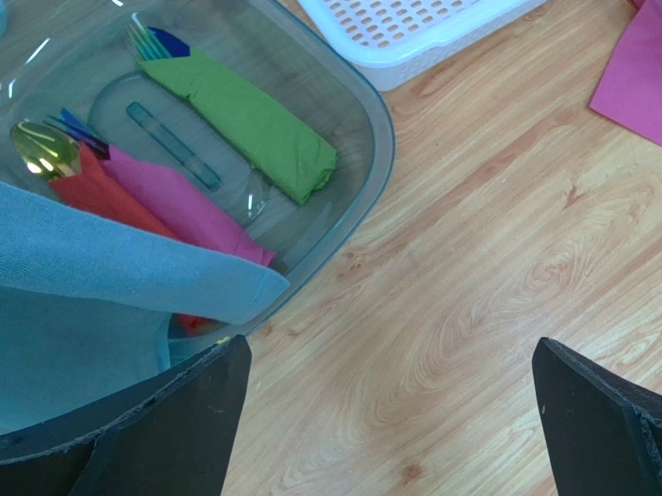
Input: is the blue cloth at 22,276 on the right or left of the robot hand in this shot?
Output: left
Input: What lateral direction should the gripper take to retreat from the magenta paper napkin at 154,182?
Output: right
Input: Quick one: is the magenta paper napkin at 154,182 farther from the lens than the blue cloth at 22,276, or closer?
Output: farther
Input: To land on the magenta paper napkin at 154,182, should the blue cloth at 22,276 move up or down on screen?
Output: up
